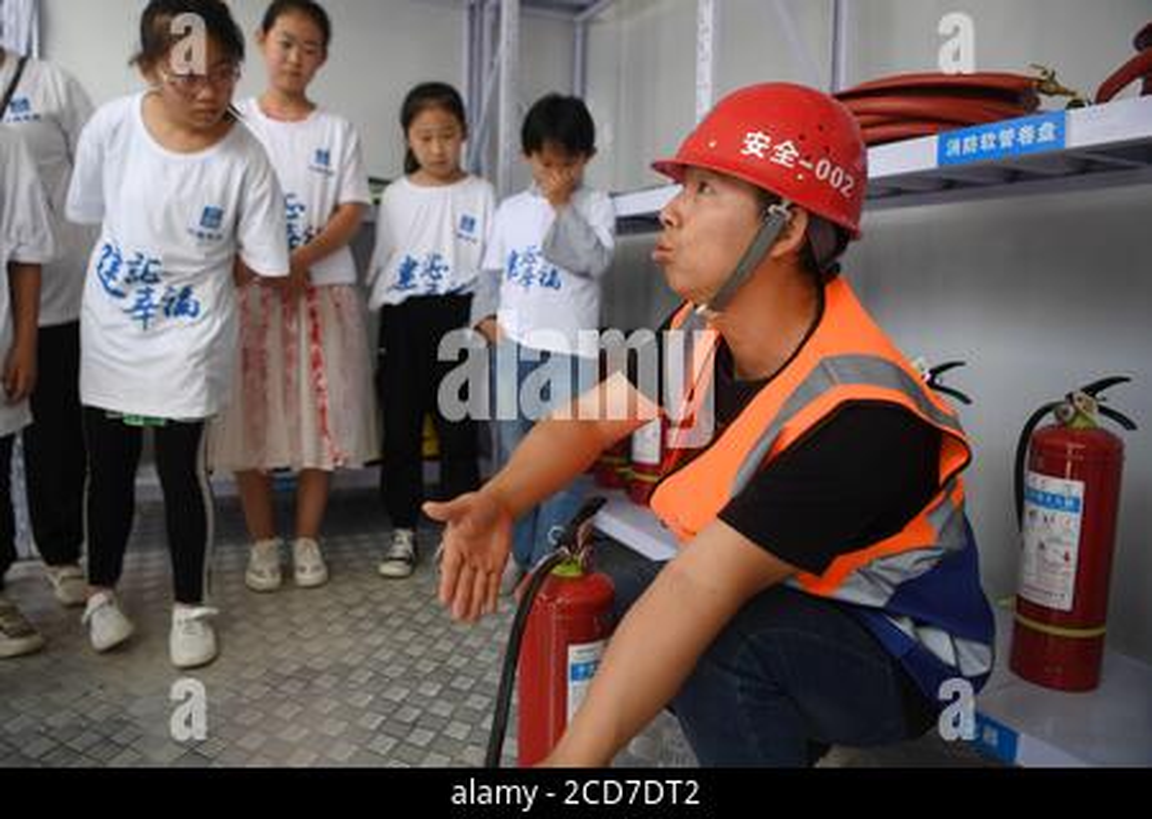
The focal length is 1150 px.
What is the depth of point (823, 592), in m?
1.39
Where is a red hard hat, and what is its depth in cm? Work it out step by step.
Pixel: (784, 149)
Endpoints: (697, 126), (866, 172)
Size in pixels = √((866 - 697)² + (172 - 126)²) = 175 px
True size ≈ 21.6 cm
Depth = focal length × true size / size in pixels = 1150 × 21.6 / 175 = 141.9 cm
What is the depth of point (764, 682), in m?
1.39
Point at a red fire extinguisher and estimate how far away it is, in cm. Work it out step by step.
Pixel: (1066, 538)
Endpoints: (1056, 687), (1081, 387)
Size in pixels = √((1081 - 1056)² + (687 - 387)²) = 301 px
True size ≈ 43.5 cm
Depth = focal length × true size / size in pixels = 1150 × 43.5 / 301 = 166.2 cm
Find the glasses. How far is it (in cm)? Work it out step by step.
Pixel: (203, 80)
Endpoints: (165, 83), (239, 75)
Size in pixels = √((239 - 165)² + (83 - 75)²) = 74 px
True size ≈ 14.2 cm
Depth = focal length × true size / size in pixels = 1150 × 14.2 / 74 = 220.7 cm
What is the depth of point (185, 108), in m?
2.20
